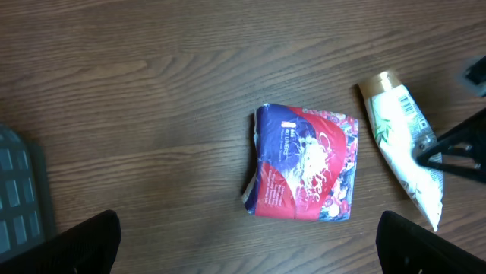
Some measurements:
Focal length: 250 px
Q: If the gripper were to line up with the red-and-blue packet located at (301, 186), would it shift left or right?
A: Right.
Q: Quick sanity check: is the white tube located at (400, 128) closer than 68 cm to the end effector tips? True or false?
A: True.
Q: How far ahead of your fingertips is the red-and-blue packet, counting only the way the gripper faces?
A: About 15.7 cm.
